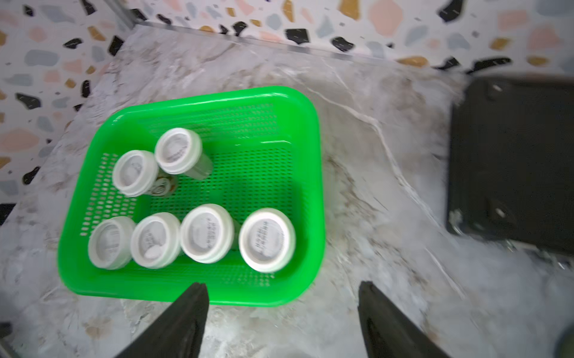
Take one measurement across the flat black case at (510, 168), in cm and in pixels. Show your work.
Real span ~ 20.0 cm
Edge pixels: (509, 240), (513, 77)
Apparent span = sqrt((513 - 509)**2 + (240 - 77)**2) = 163 px
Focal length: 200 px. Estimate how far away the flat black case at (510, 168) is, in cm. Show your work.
Depth = focal length * real span / apparent span = 200 * 20.0 / 163 = 24.5 cm
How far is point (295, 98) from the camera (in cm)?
28.2
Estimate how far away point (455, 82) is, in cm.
34.7
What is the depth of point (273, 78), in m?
0.423
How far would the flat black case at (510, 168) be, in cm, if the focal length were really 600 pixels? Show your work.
Depth = focal length * real span / apparent span = 600 * 20.0 / 163 = 73.6 cm
